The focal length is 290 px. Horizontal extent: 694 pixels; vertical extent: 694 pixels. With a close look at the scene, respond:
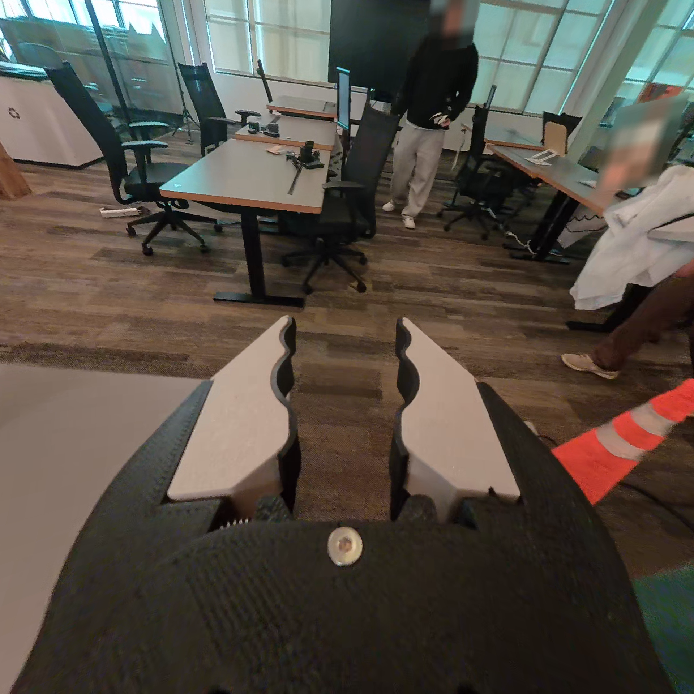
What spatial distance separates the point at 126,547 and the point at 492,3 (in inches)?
287.27

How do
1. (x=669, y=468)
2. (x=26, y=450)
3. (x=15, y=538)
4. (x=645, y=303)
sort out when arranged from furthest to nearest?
(x=645, y=303) > (x=669, y=468) > (x=26, y=450) > (x=15, y=538)

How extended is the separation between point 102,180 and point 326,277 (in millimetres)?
2866

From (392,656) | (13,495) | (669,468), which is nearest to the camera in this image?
(392,656)

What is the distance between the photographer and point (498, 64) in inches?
195.35

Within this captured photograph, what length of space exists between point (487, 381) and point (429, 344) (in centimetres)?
168.1

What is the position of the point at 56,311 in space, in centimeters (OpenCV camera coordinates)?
(-163.1, -19.8, 163.7)

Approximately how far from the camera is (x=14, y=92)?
9.117 ft

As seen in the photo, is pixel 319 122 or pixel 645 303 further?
pixel 319 122

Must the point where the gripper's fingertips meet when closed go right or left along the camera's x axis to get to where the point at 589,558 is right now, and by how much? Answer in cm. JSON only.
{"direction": "right", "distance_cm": 4.4}

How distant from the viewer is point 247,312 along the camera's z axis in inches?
71.14

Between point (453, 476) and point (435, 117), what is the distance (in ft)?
9.961

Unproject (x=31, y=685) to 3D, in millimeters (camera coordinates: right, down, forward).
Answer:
(-43, 46, 39)

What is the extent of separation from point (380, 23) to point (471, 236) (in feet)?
11.284

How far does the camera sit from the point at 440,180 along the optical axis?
14.810ft

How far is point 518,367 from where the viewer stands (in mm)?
1709

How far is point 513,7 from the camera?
177.74 inches

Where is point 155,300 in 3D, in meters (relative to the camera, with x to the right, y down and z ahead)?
(-1.179, -0.287, 1.797)

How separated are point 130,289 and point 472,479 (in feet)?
7.552

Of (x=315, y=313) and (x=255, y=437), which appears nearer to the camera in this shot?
(x=255, y=437)

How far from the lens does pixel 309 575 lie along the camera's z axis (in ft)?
0.153

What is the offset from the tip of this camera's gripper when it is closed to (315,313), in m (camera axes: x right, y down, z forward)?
(-0.204, -0.204, 1.729)

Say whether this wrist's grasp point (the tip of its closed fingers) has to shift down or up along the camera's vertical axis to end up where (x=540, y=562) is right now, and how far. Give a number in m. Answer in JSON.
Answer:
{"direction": "down", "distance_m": 0.053}

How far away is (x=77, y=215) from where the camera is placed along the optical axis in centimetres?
246.4

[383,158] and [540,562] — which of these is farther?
[383,158]

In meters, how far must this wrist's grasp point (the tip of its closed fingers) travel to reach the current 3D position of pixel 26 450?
0.616

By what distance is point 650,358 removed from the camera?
6.183 feet
